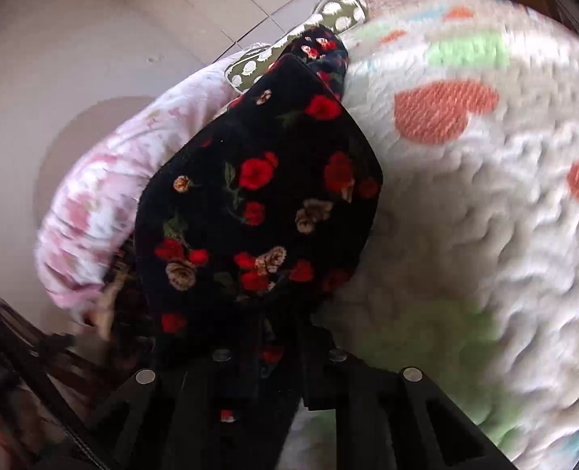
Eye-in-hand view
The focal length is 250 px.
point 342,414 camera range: 6 cm
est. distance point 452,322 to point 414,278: 3 cm
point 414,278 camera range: 10 cm
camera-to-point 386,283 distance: 11 cm
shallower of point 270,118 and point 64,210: Point 270,118
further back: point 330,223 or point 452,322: Point 330,223
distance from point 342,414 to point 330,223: 8 cm
